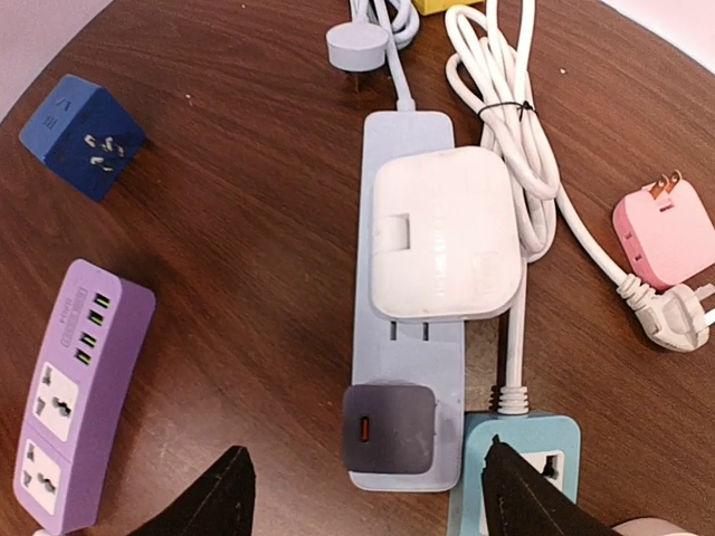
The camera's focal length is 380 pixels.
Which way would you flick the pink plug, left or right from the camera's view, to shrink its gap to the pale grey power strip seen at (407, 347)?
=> Left.
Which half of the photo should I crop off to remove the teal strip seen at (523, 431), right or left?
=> Right.
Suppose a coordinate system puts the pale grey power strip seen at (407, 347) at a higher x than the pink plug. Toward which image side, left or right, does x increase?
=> Left.
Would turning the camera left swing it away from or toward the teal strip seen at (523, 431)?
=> Away from.
